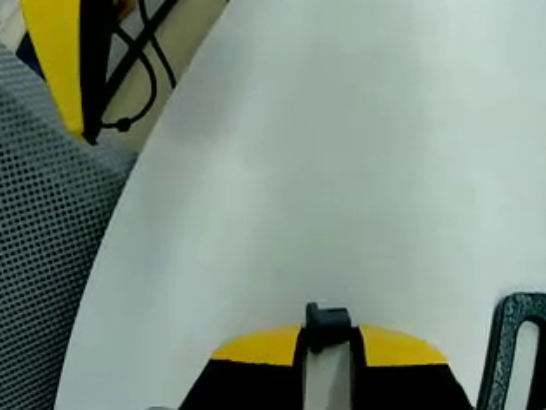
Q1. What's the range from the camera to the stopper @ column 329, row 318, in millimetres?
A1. Maybe 124 mm.

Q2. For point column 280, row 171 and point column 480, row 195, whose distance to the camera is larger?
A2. Point column 280, row 171, it's more distant.

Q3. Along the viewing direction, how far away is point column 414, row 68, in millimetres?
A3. 167 mm or so.

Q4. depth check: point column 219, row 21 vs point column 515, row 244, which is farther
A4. That's point column 219, row 21.

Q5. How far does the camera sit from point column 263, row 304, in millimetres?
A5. 140 mm or so.

